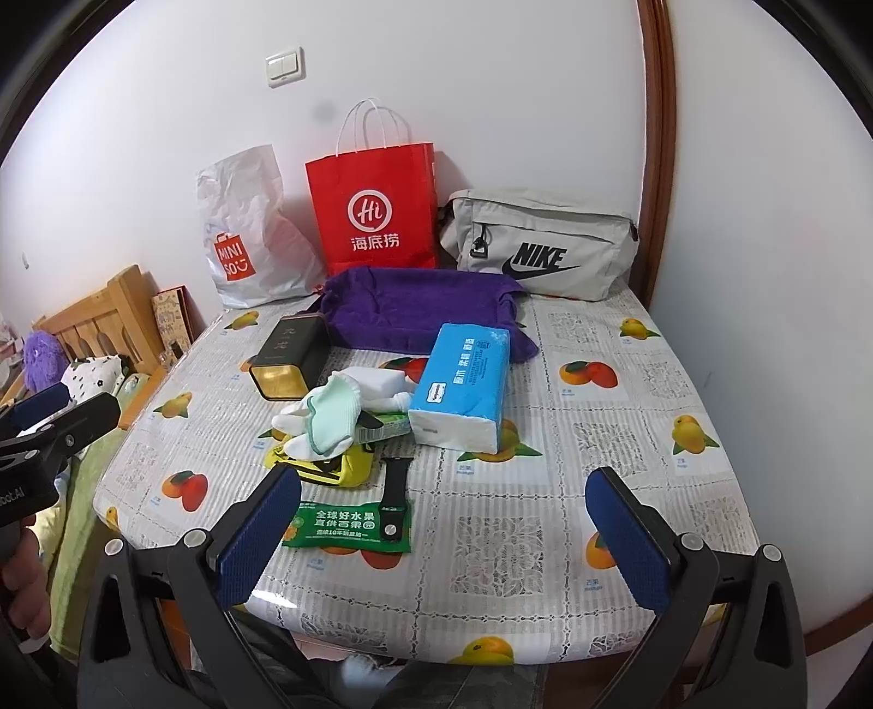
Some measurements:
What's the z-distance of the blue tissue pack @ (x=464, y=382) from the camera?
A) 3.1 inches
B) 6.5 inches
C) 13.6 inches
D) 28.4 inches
C)
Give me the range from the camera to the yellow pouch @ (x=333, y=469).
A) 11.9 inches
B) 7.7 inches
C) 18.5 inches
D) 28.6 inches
A)
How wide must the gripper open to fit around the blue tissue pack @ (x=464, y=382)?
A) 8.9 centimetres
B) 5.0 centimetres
A)
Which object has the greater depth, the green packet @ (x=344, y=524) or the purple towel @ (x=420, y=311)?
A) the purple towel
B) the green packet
A)
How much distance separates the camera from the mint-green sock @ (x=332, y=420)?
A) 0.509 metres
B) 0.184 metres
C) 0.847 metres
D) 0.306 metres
D)
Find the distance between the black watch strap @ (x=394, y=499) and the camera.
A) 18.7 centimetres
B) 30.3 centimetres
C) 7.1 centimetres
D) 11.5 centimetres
B)
